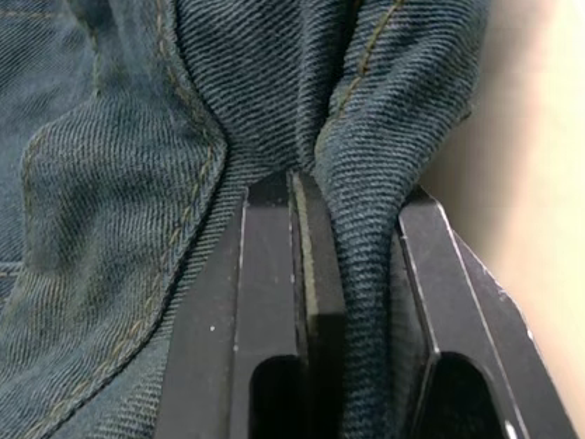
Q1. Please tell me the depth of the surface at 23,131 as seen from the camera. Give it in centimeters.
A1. 14.5

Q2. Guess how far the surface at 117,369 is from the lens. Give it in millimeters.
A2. 97

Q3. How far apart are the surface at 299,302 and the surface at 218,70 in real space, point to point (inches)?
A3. 2.1

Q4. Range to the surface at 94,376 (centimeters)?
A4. 9.7

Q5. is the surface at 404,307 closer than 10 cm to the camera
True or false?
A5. True.

